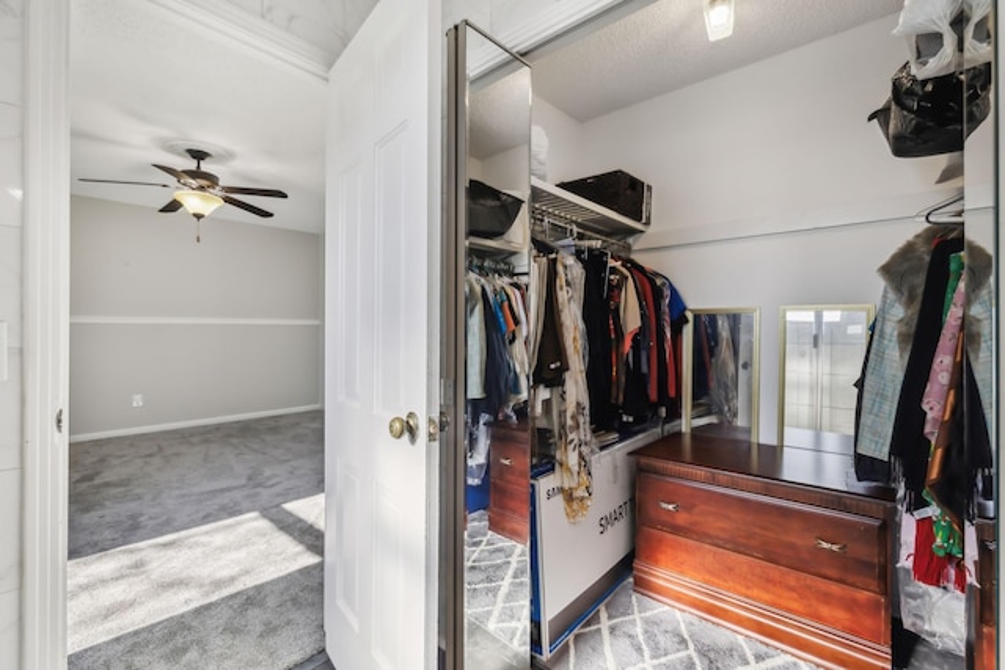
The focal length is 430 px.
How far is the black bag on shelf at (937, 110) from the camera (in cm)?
117.2
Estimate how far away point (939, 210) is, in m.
1.27
